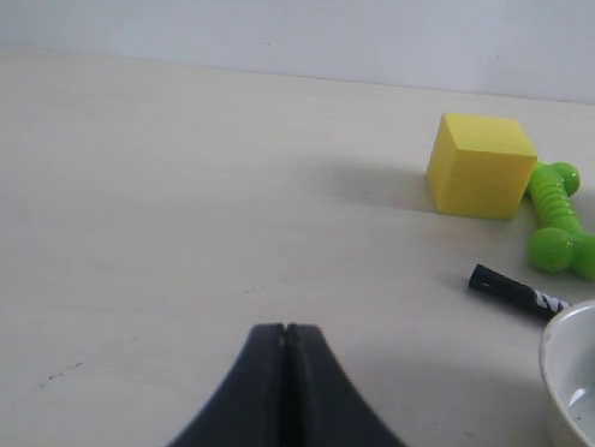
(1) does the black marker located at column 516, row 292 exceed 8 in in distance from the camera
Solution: yep
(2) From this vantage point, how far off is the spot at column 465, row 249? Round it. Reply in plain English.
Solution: The depth is 17 in.
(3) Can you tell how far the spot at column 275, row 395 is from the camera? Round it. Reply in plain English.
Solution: I'd say 4 in.
